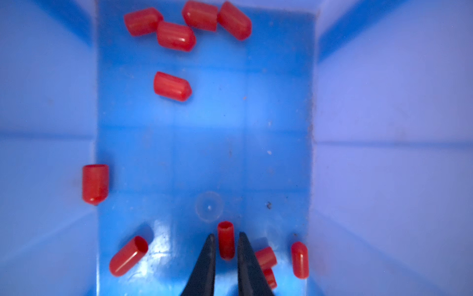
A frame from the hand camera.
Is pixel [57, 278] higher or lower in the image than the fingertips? In the image, pixel [57, 278] appears lower than the fingertips.
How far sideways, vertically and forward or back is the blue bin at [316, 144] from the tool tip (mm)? 51 mm to the right, 45 mm up and 27 mm forward to reach the blue bin.
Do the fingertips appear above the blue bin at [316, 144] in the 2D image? No.
